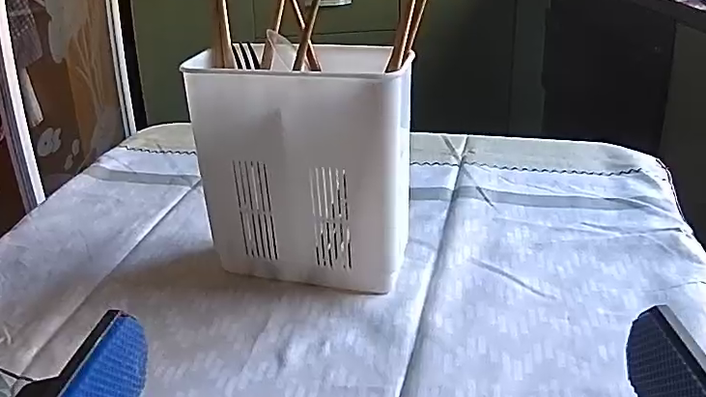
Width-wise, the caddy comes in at 5.5 inches.
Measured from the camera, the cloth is 12.6 inches away.
